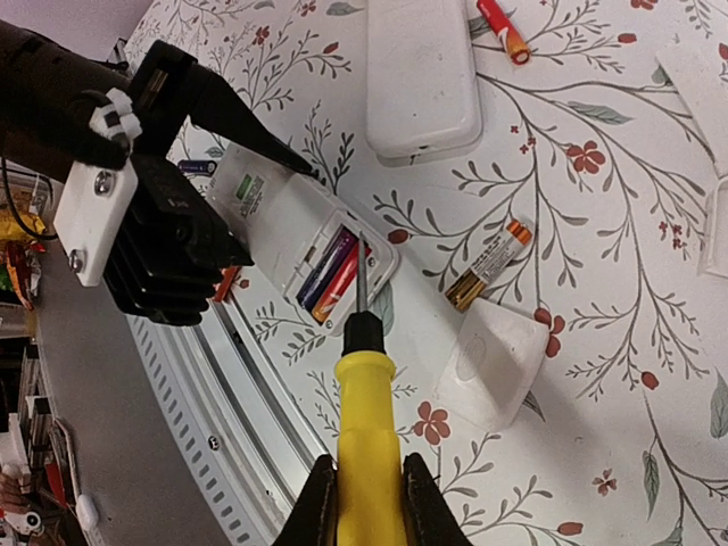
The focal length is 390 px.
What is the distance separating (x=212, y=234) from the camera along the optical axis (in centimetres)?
9.4

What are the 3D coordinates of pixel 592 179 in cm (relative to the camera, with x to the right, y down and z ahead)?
(9.1, -3.7, 13.6)

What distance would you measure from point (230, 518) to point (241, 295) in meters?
0.16

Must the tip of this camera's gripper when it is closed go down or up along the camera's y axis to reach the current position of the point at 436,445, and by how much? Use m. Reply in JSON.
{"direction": "down", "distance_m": 0.025}

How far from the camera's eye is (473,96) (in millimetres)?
151

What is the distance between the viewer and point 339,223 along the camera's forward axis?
0.586 ft

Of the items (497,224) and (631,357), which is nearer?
(631,357)

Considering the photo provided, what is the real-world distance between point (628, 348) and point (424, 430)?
0.306 ft

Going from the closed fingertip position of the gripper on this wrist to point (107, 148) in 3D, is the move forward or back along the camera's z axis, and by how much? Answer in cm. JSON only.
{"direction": "back", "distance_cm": 2.9}

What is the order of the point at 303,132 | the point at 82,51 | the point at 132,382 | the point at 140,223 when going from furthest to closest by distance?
the point at 82,51
the point at 132,382
the point at 303,132
the point at 140,223

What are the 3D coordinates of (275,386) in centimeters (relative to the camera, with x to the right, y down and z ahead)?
(-5.1, 6.5, 20.9)

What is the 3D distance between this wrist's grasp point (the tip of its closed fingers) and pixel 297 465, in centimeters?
12.3

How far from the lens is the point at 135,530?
0.968ft

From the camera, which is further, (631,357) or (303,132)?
(303,132)

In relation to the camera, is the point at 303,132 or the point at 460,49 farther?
the point at 303,132

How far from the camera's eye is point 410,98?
6.37 inches

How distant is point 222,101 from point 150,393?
0.25 metres

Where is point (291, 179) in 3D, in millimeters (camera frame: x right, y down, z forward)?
(-38, -47, 194)

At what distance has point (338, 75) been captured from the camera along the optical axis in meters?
0.21

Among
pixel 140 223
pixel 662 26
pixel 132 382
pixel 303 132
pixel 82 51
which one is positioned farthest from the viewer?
pixel 82 51

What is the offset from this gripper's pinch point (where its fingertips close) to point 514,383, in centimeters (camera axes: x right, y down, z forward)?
(5.7, -0.8, 4.7)

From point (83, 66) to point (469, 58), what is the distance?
6.69 inches

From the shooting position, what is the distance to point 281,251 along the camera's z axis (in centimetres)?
19.4

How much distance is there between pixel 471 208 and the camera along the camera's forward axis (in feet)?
0.53

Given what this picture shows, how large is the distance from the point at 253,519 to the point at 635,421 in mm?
223

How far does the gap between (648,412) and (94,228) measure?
196 mm

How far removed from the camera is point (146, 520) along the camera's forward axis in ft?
0.93
